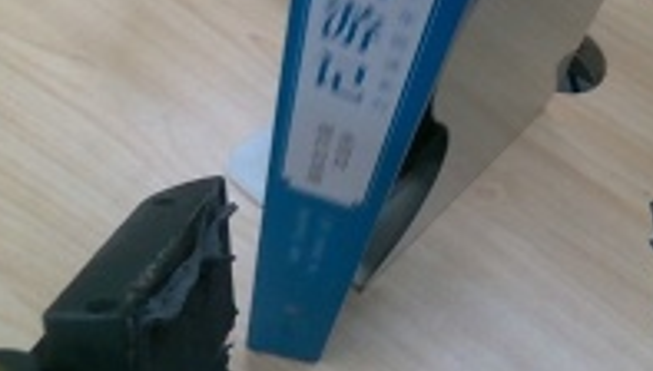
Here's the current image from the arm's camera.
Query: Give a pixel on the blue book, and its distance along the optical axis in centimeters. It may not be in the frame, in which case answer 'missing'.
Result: 366,57, 13.7 centimeters
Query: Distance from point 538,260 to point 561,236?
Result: The distance is about 1.7 centimeters.
